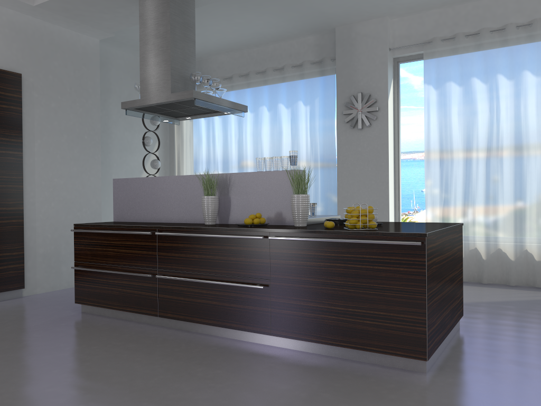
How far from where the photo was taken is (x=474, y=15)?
5.85 metres

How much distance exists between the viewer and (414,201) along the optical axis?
20.9 feet

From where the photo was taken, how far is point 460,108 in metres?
5.84

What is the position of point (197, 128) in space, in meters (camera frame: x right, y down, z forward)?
(-1.26, -1.29, 8.10)

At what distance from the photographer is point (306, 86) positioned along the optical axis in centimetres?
695

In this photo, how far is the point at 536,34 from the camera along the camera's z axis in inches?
213

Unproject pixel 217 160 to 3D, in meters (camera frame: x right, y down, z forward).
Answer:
(-0.88, -0.72, 7.89)

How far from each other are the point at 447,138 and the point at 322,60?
7.08 ft

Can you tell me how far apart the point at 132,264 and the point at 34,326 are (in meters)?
0.98

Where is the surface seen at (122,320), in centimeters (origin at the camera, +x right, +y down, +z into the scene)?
(-133, 105, 420)

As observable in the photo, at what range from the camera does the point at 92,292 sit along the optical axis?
4.35 meters

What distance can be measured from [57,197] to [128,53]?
3.15 metres

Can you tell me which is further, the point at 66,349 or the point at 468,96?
the point at 468,96

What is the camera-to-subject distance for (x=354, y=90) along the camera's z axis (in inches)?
256

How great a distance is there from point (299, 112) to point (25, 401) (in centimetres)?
548

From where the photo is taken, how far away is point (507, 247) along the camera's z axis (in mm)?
5600

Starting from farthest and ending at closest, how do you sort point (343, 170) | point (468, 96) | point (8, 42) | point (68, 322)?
point (343, 170), point (468, 96), point (8, 42), point (68, 322)

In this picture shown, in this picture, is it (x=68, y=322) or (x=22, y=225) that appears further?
(x=22, y=225)

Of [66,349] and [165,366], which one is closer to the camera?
[165,366]

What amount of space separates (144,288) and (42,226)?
7.33ft

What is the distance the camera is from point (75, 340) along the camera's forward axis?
142 inches

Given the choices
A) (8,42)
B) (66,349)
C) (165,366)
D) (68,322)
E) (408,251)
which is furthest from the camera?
(8,42)

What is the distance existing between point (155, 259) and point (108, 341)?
0.73m
